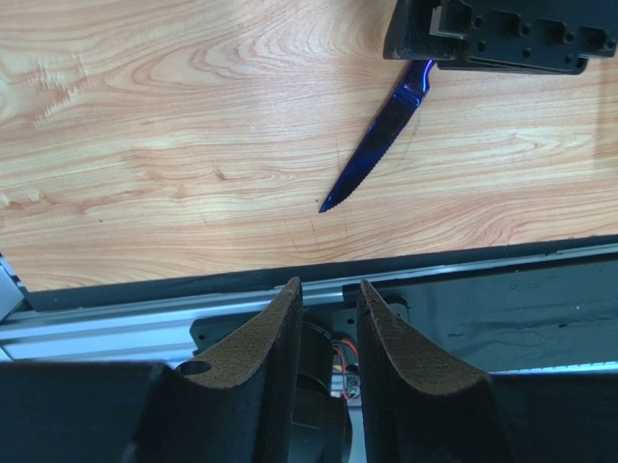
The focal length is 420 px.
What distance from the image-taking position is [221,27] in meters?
0.26

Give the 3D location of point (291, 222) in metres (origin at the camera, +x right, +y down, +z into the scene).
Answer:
(-0.013, -0.007, 0.331)

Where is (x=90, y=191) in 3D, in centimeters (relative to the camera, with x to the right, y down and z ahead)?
(-17.0, -3.1, 33.5)

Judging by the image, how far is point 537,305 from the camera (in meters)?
0.35

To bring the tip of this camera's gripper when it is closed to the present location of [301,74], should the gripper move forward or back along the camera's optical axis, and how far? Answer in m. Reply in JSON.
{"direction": "forward", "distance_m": 0.121}

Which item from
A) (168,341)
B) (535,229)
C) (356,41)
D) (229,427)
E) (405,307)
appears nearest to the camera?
(229,427)

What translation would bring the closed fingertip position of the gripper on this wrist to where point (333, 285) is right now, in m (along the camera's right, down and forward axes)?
(0.014, 0.027, 0.219)

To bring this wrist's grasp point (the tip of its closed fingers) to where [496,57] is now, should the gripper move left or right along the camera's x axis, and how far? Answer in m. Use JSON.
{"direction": "right", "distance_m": 0.062}

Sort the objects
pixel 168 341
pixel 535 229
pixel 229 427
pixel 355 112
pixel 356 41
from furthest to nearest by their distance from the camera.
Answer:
pixel 168 341
pixel 535 229
pixel 355 112
pixel 356 41
pixel 229 427

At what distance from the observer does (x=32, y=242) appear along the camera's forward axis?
0.37 metres

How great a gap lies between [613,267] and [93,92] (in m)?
0.41

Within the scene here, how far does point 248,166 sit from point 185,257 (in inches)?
4.18

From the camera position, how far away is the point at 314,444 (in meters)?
0.26

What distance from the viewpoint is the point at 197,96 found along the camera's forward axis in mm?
285

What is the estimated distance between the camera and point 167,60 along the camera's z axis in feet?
0.90

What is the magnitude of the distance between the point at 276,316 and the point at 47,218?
0.33 meters

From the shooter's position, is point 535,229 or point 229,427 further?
point 535,229

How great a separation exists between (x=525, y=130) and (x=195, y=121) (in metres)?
0.23

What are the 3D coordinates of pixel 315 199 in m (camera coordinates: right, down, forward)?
(0.005, -0.025, 0.318)

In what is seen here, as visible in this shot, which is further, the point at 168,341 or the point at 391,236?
the point at 168,341

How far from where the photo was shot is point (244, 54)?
268mm

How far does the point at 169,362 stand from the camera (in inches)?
16.87

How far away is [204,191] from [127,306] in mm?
161

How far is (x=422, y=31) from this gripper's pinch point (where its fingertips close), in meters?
0.11

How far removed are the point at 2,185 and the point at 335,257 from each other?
0.27 m

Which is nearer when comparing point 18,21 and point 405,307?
point 18,21

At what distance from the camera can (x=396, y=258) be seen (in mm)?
342
